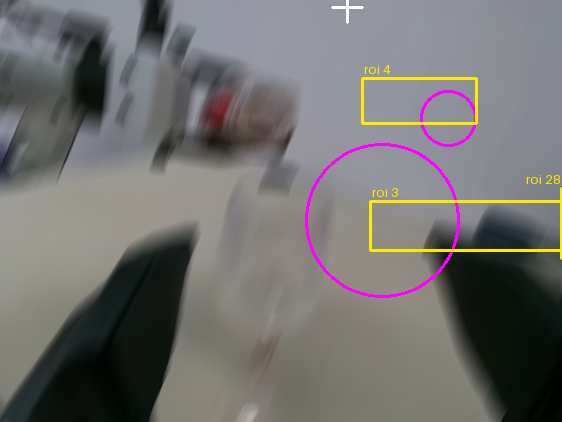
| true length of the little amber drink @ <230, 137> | 2.3 inches |
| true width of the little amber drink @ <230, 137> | 1.6 inches |
